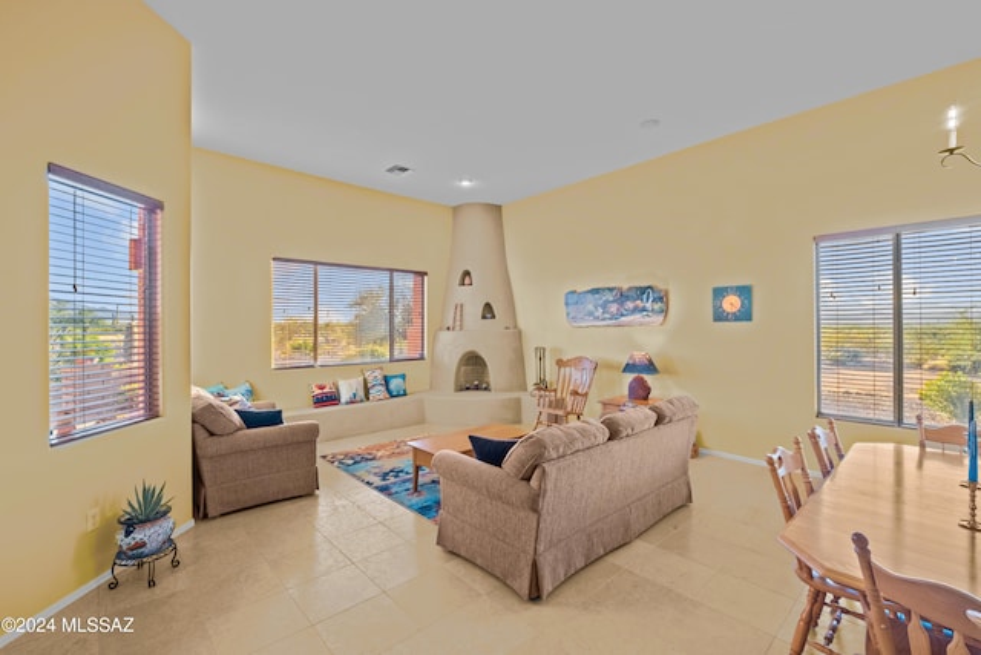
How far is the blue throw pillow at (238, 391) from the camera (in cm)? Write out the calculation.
Endpoints: (222, 391), (253, 391)
True span ≈ 36.1 cm
Span in pixels = 253 - 222 = 31 px
Focal length ≈ 440 px
Distance from the camera = focal length · true span / span in pixels = 440 · 36.1 / 31 = 512.4 cm
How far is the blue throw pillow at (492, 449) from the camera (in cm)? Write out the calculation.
Endpoints: (468, 437), (517, 441)
True span ≈ 29.9 cm
Span in pixels = √((517 - 468)² + (441 - 437)²) = 49 px
Distance from the camera = focal length · true span / span in pixels = 440 · 29.9 / 49 = 268.5 cm
